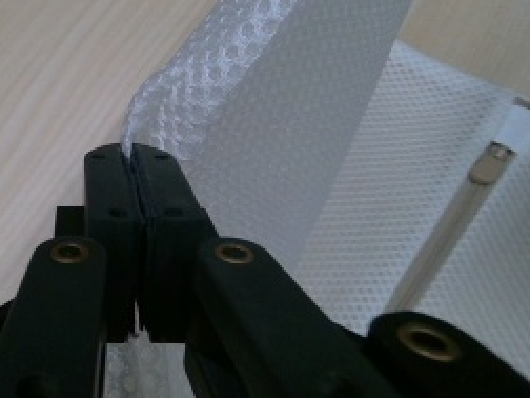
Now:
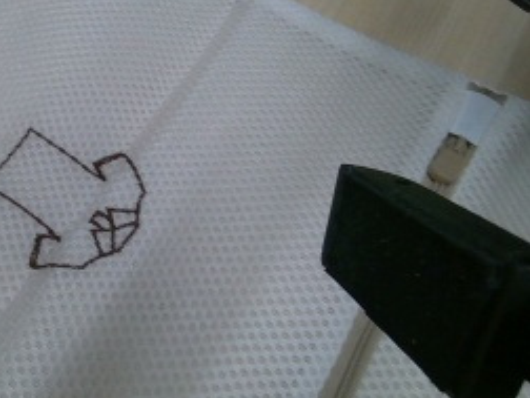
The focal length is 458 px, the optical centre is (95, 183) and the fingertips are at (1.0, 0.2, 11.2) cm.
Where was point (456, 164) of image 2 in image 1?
[495, 169]
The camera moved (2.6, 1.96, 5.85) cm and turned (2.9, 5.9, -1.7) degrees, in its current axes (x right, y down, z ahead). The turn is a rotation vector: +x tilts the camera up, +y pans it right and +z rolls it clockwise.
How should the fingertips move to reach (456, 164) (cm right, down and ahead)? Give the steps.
In image 1: (495, 169)
Lens distortion: small
With the camera's turn undone = (495, 169) rotated by (-2.9, -5.9, 1.7) degrees = (418, 203)
Parallax in y = 203 - 164 = 39 px
Pixels from centre = 203 - 183 = 20 px
Depth = (focal length * move down - pixels from centre * move ahead) / parallax = (458 * 1.96 - 20 * 5.85) / 39 = (897.68 - 117) / 39 = 780.68 / 39 = 20.0 cm
Right of the camera ~ 16.0 cm
Down from the camera ~ -0.8 cm
Offset = (right, down, depth) - fingertips = (16.0, -0.8, 20.0) - (1.0, 0.2, 11.2) = (15.0, -1.0, 8.8) cm
Would closing now pinch that exact spot? no
